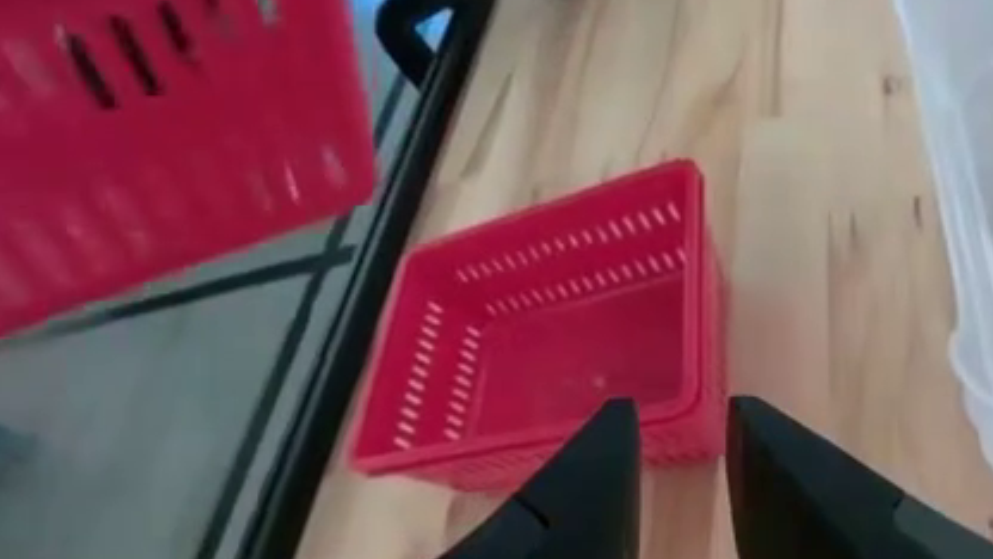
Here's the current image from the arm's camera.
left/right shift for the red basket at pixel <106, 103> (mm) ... left by 85
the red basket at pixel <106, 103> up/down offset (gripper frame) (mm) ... up by 44
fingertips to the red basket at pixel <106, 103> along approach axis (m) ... 0.021
